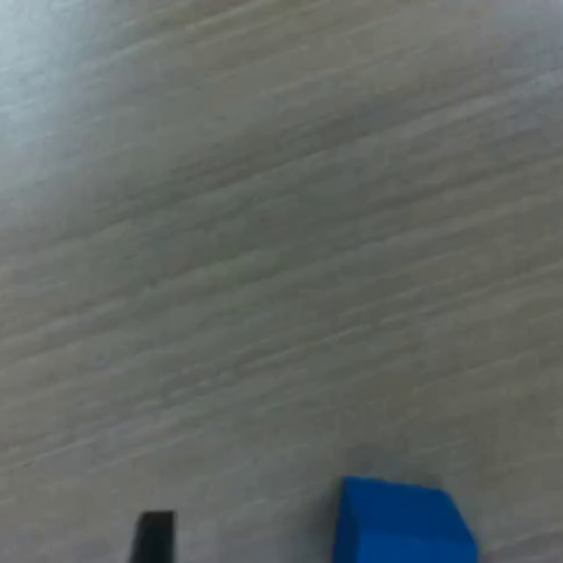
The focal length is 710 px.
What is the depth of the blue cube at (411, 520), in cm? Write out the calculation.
Real size ≈ 2.8 cm
Edge pixels: (339, 520), (462, 520)
Apparent size = 462 - 339 = 123 px
Depth = focal length × real size / apparent size = 710 × 2.8 / 123 = 16.2 cm
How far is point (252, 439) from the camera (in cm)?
17.7
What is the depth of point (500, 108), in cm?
16.4
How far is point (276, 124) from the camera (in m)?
0.166
